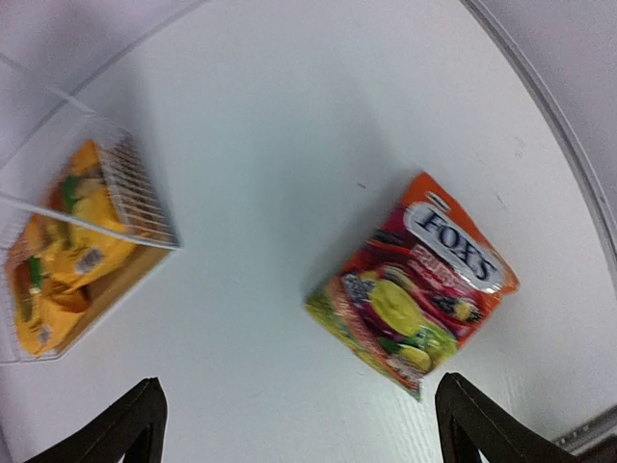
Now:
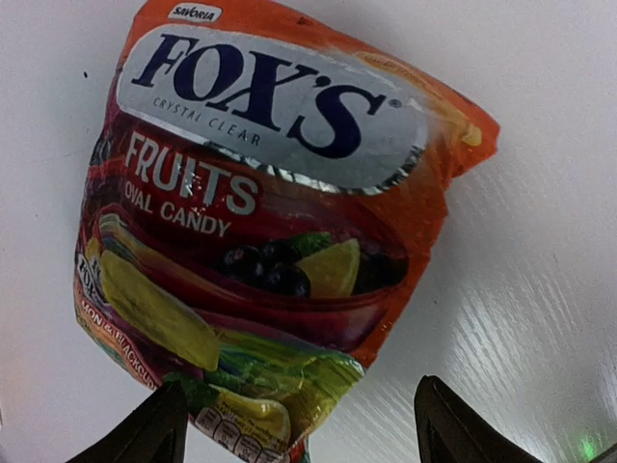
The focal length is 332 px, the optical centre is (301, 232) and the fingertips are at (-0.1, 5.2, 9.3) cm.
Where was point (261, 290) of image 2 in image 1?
[442, 311]
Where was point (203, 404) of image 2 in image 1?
[392, 352]
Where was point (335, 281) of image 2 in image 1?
[461, 314]
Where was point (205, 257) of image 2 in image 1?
[431, 294]
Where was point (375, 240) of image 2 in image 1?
[477, 306]
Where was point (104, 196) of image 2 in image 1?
[387, 258]
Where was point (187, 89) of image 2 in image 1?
[443, 240]
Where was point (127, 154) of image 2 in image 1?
[412, 250]
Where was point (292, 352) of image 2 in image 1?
[443, 334]
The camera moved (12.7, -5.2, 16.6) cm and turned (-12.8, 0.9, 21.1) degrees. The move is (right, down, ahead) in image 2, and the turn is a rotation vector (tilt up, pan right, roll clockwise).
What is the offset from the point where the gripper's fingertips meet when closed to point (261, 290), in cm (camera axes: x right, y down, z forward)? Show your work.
Match in image 1: (442, 311)
Lens distortion: too large to triangulate
Estimated depth ≈ 8.3 cm
Right of the camera = (x − centre x) × depth ÷ focal length = (261 − 301) × 8.3 ÷ 332 = -1.0 cm
Down from the camera = (y − centre y) × depth ÷ focal length = (290 − 232) × 8.3 ÷ 332 = 1.5 cm
From the fingertips = (right, down, depth) − fingertips = (-1.0, 1.5, 8.3) − (-0.1, 5.2, 9.3) = (-0.9, -3.7, -1.0) cm
Between the fingers? no
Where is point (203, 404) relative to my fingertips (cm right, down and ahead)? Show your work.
Match in image 1: (392, 352)
Lens distortion: too large to triangulate
Estimated depth ≈ 9.9 cm
Right of the camera ≈ -3.3 cm
Down from the camera ≈ 5.9 cm
From the fingertips = (right, down, depth) − fingertips = (-3.3, 5.9, 9.9) − (-0.1, 5.2, 9.3) = (-3.2, 0.7, 0.6) cm
Between the fingers? maybe
